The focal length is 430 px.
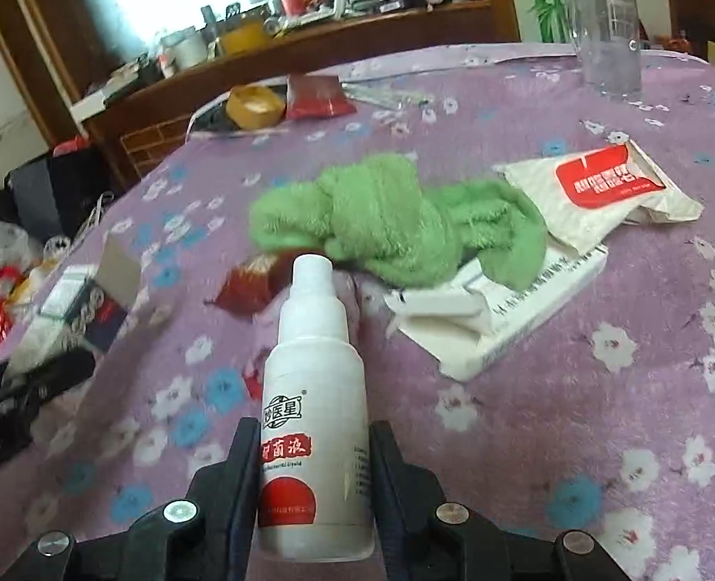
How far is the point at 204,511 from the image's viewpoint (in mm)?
73

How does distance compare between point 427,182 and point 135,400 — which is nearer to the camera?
point 135,400

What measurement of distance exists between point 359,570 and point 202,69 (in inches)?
41.76

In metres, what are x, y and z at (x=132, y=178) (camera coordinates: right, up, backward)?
(-0.732, 0.386, -1.231)

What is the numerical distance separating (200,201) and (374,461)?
37.0 cm

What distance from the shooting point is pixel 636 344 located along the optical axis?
0.167 meters

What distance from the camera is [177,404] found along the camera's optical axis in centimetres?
20.4

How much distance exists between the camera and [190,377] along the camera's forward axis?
0.217 metres

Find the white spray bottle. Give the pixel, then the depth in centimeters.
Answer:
[314, 396], 10.6 centimeters

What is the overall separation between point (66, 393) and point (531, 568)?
0.211m

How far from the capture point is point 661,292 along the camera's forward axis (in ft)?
0.607

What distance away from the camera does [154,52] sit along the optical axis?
998 millimetres

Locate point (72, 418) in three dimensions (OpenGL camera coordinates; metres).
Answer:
(-0.175, -0.078, -0.211)

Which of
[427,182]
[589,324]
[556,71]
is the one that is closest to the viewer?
[589,324]

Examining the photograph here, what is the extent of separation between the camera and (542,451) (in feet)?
0.473

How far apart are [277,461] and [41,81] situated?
171.2 cm

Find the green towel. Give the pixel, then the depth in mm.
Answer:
[387, 229], 197 mm

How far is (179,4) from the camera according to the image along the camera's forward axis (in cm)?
96.5

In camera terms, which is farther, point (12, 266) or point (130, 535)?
point (12, 266)
